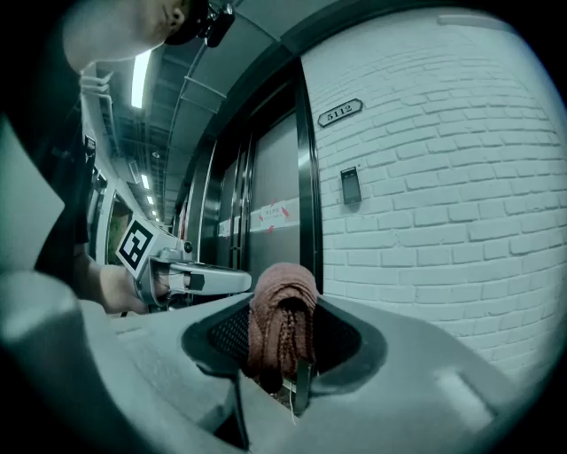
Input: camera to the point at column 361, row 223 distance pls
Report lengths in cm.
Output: 47.6
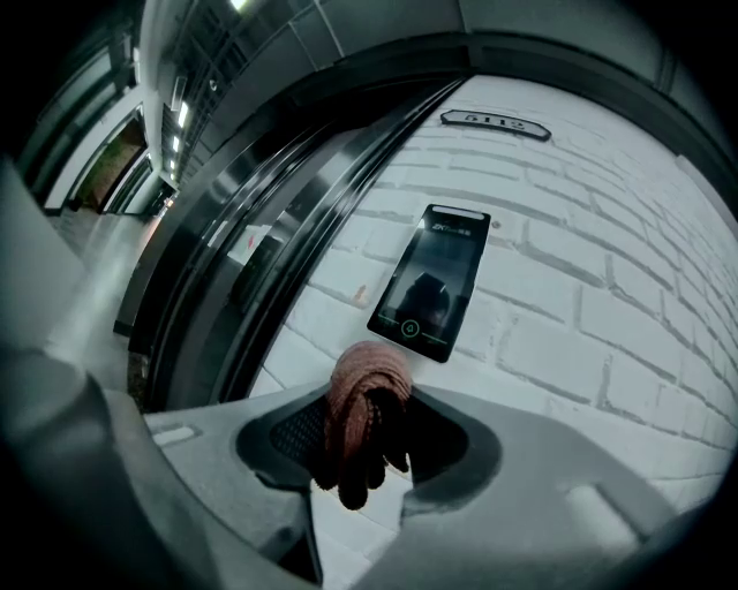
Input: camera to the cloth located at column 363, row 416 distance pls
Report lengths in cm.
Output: 7.5
